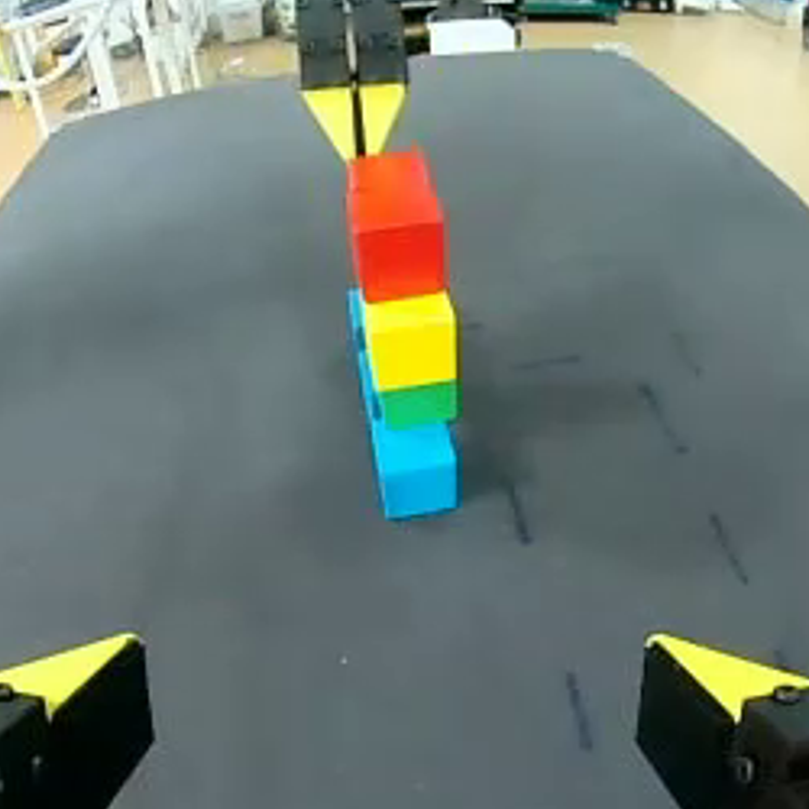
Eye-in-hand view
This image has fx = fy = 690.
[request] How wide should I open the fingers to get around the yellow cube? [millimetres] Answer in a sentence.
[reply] It's about 29 millimeters across.
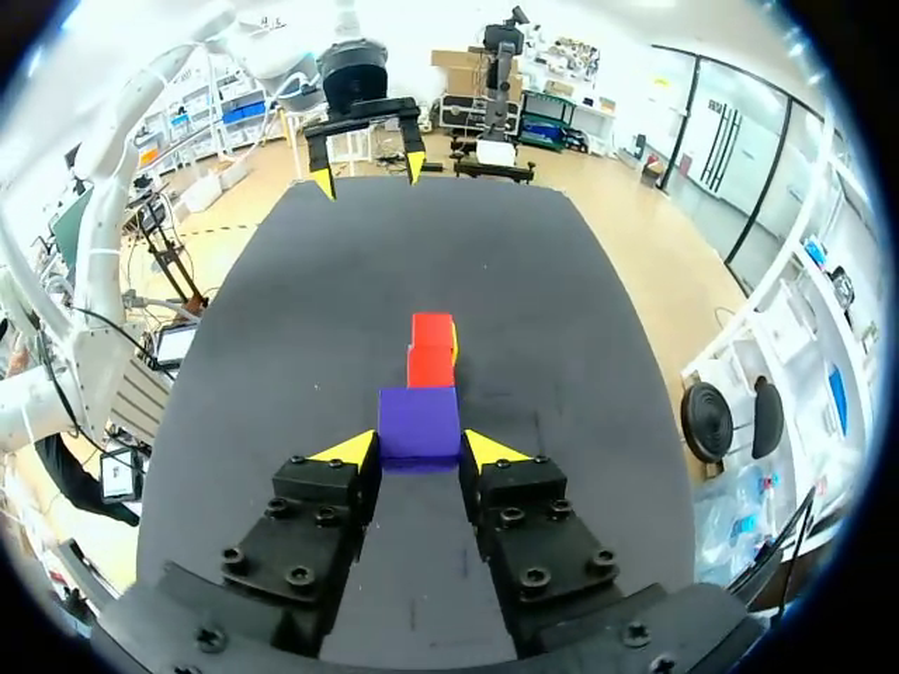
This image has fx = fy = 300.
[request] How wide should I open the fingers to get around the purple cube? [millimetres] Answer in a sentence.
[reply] It's about 29 millimeters across.
